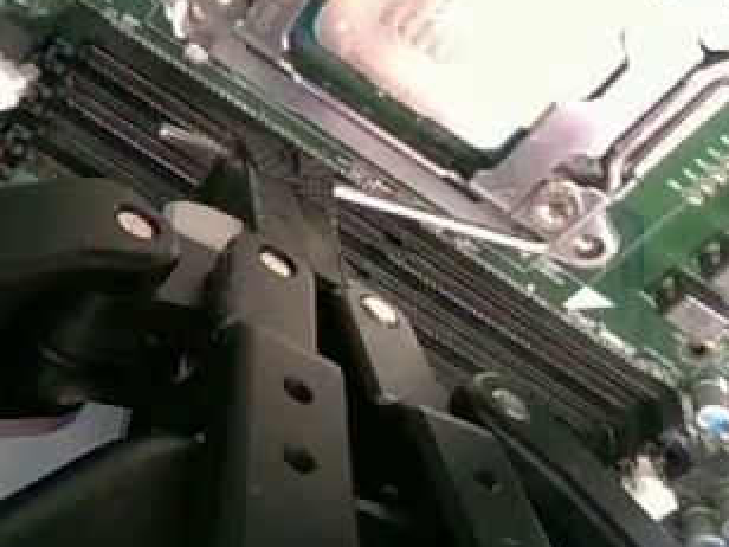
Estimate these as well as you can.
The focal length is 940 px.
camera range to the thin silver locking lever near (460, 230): 7.1 inches
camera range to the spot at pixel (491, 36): 6.0 inches
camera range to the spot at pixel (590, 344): 7.6 inches
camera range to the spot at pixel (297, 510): 3.0 inches
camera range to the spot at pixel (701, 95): 6.2 inches
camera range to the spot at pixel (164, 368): 4.3 inches
